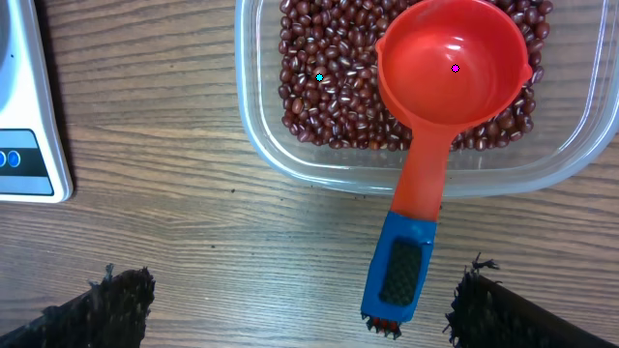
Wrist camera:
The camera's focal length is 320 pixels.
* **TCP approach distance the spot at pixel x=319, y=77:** 110 millimetres
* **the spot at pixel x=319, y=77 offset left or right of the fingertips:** right by 6 millimetres
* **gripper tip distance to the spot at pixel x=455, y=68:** 131 millimetres
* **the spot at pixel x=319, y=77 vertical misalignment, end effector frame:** up by 47 millimetres
